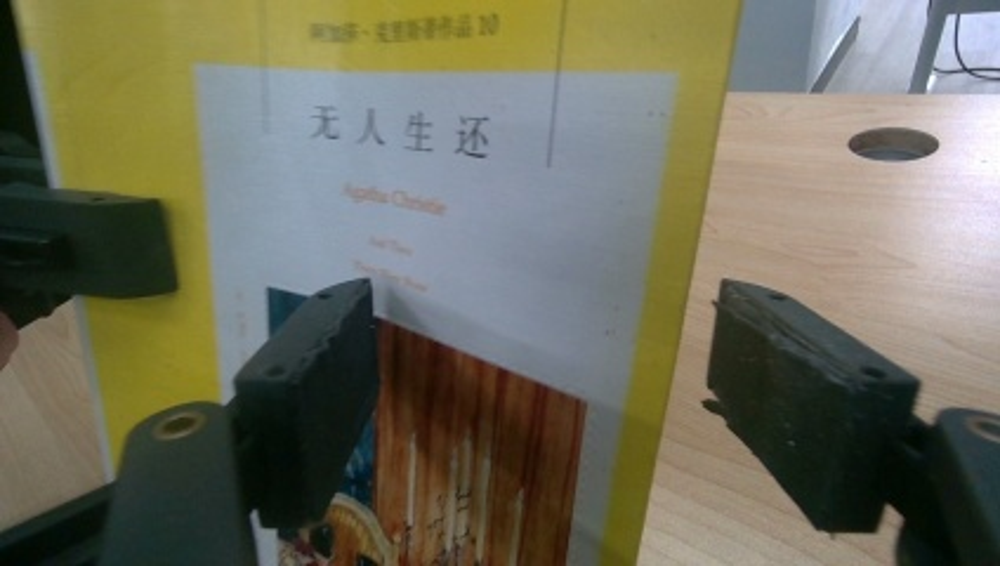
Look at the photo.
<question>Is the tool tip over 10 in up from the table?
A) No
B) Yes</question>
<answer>A</answer>
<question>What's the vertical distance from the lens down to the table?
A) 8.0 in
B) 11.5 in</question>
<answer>A</answer>
